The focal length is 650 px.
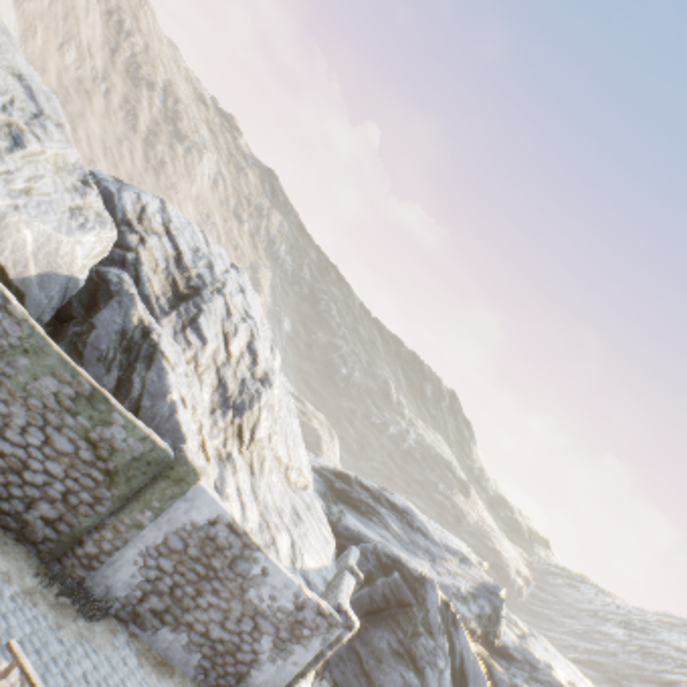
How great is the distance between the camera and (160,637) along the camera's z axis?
14.8 metres

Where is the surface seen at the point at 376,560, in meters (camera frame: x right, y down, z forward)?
(1.48, 8.83, 28.26)

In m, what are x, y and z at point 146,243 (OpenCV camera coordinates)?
(-6.10, -3.24, 20.25)

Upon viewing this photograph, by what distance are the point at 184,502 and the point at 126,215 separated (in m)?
10.2

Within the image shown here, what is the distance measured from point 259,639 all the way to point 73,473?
591 centimetres

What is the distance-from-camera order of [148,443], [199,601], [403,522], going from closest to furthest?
[148,443] < [199,601] < [403,522]

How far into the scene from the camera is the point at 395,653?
970 inches

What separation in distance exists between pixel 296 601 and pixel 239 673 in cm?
200

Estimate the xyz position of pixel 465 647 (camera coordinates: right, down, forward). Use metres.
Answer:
(4.77, 11.41, 26.15)

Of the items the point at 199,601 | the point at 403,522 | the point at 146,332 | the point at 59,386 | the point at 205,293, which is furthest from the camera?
the point at 403,522

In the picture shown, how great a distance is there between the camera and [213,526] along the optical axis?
14.4 metres

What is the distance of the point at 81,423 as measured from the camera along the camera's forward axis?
42.1 ft

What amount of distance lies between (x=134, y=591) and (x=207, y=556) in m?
1.53

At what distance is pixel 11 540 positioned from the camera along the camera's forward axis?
1296 cm

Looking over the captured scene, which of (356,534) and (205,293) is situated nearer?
(205,293)

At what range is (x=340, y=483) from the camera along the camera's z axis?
36.8 m

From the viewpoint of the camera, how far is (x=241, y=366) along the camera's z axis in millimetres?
23512

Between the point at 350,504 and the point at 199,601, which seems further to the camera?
the point at 350,504

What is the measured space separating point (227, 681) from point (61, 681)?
5.14 m

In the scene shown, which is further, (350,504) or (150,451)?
(350,504)

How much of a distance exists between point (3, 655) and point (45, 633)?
50.7 inches

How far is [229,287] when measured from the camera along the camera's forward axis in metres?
26.0

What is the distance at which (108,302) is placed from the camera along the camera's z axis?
1604 centimetres
